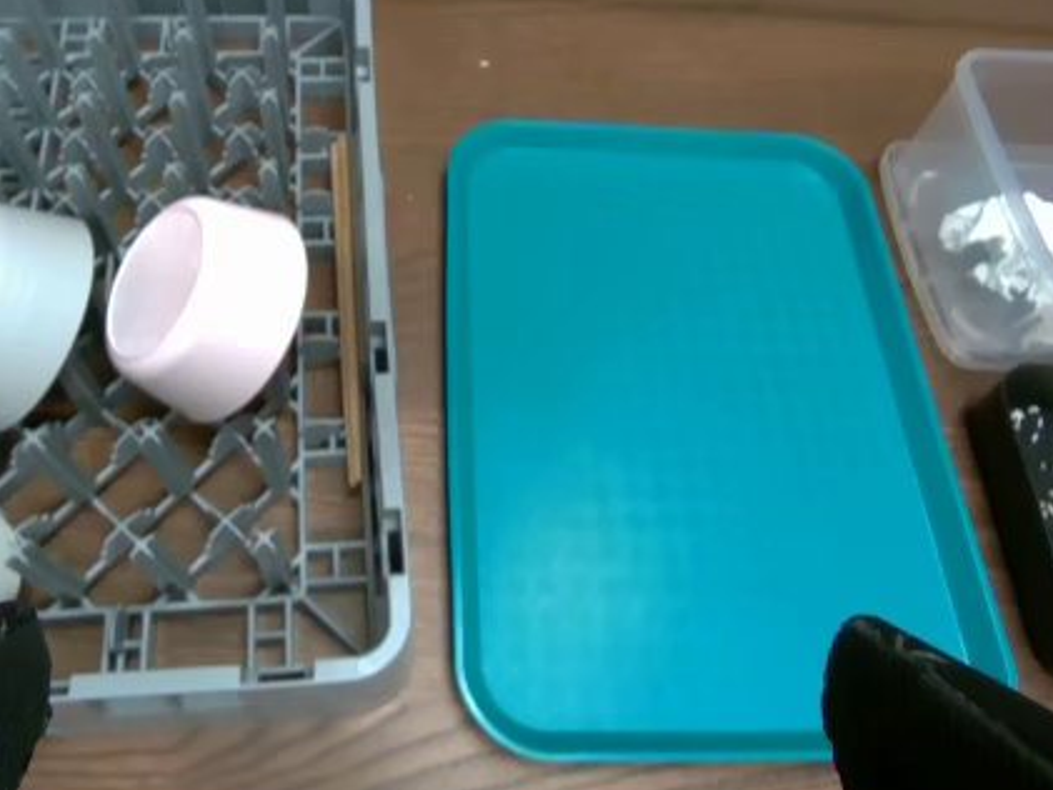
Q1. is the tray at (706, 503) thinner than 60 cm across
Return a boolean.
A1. True

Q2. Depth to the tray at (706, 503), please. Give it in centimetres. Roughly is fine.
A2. 47 cm.

